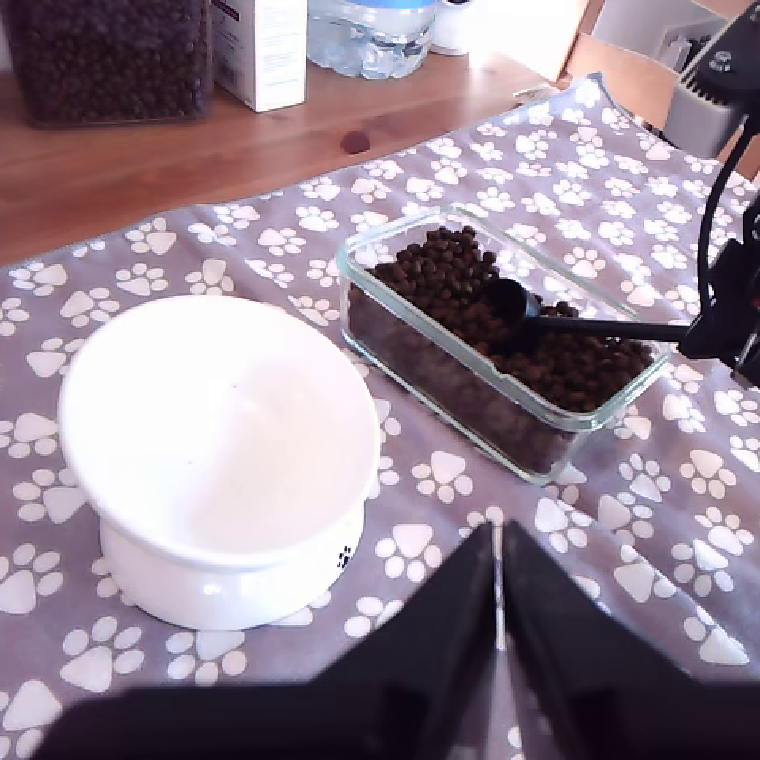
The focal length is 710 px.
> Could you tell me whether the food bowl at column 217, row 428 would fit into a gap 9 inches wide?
yes
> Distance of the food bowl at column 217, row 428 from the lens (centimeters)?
33.5 centimeters
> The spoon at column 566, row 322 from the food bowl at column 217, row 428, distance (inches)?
8.1 inches
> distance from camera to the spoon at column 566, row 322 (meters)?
0.426 meters
